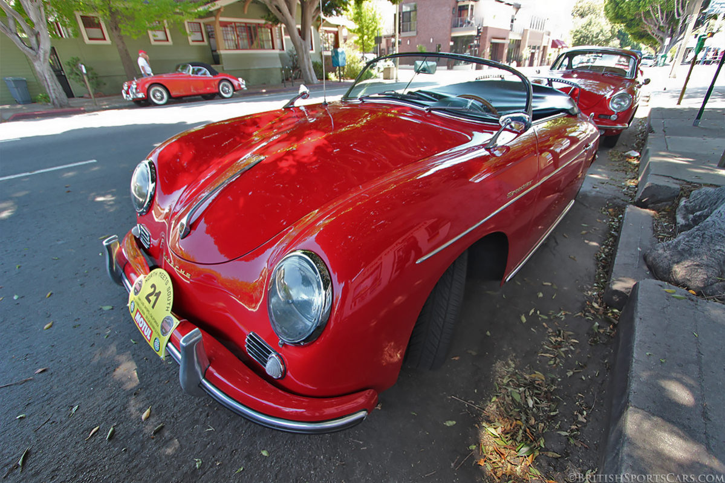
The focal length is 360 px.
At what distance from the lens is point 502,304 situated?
8.23ft

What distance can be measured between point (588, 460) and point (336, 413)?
1162 millimetres

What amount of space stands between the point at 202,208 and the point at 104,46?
18433 mm

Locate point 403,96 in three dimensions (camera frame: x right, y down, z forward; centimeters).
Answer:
(31, -111, 274)

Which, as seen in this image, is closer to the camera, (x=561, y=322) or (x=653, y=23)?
(x=561, y=322)

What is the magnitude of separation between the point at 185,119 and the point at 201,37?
12.6 m

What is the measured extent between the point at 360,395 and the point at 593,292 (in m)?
2.19

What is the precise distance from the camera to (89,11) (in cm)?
1289

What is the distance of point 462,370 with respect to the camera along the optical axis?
6.52 ft

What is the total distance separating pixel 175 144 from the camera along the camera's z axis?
7.33 feet

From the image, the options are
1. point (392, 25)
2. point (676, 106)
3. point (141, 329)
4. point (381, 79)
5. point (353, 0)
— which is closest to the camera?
point (141, 329)

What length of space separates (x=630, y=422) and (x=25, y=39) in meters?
17.3

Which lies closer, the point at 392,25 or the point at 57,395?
the point at 57,395

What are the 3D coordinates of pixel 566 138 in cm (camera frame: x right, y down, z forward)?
(144, -73, 253)

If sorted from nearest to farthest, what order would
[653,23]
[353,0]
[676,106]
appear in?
1. [676,106]
2. [353,0]
3. [653,23]

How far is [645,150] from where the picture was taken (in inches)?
202

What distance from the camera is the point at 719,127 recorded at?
6238 millimetres

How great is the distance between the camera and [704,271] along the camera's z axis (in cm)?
224

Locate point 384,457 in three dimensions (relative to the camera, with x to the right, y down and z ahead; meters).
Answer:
(0.09, 0.93, 1.54)

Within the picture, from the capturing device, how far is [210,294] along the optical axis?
4.83 feet

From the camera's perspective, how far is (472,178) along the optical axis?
170 cm

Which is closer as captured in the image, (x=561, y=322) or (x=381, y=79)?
(x=561, y=322)

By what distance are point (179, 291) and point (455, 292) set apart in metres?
1.25
